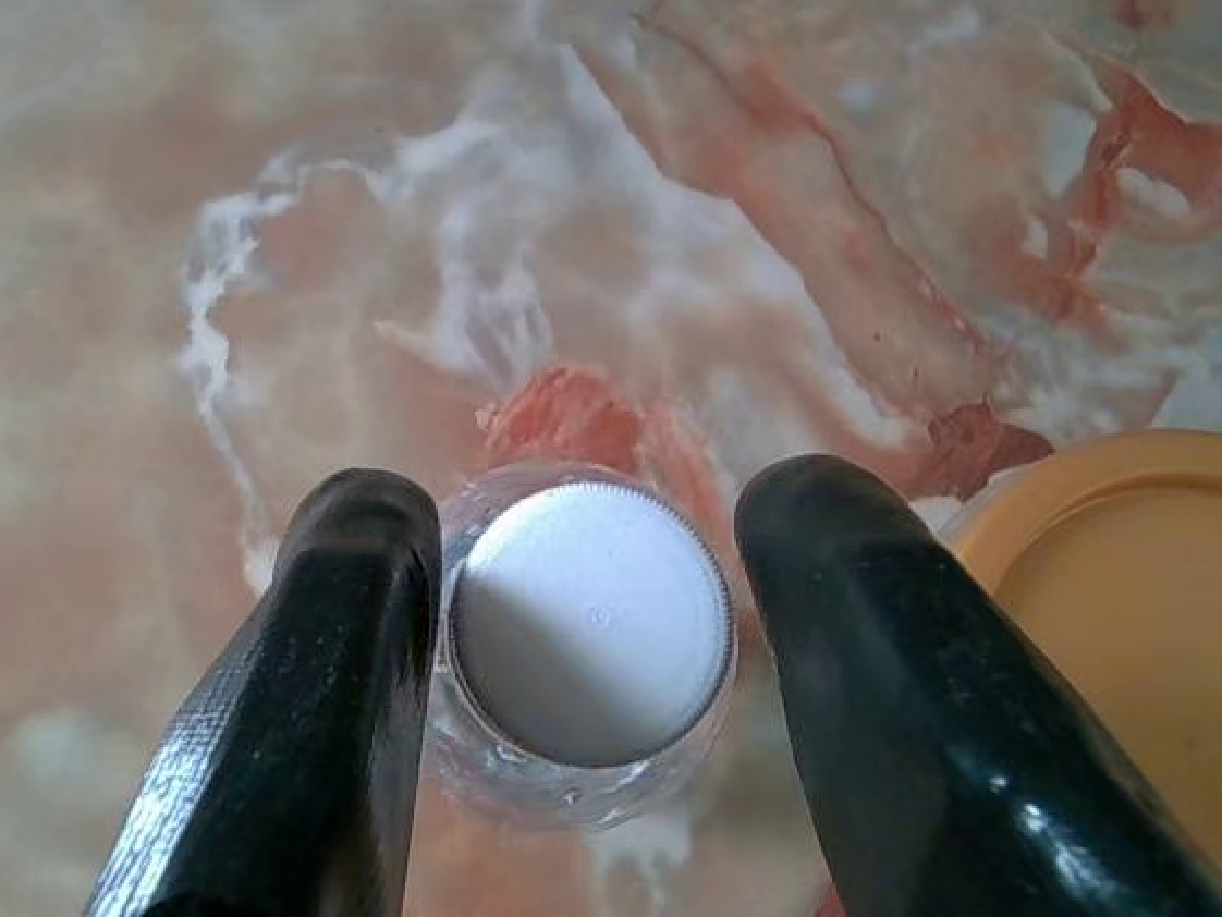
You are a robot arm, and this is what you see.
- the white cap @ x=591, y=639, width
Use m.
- 0.030 m
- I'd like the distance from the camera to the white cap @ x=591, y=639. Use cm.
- 9.3 cm
